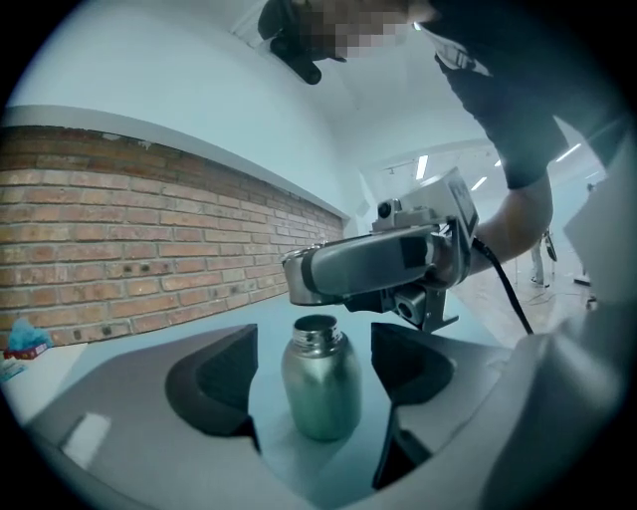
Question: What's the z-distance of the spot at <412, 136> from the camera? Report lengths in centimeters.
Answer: 137.5 centimeters

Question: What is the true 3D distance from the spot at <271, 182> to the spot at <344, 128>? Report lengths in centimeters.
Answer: 190.0 centimeters

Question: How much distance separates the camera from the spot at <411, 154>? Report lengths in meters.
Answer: 1.444 meters

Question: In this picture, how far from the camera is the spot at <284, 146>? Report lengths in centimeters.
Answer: 78.3 centimeters

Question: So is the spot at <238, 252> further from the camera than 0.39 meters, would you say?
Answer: Yes

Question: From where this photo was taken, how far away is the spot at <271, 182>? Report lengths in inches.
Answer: 30.7 inches

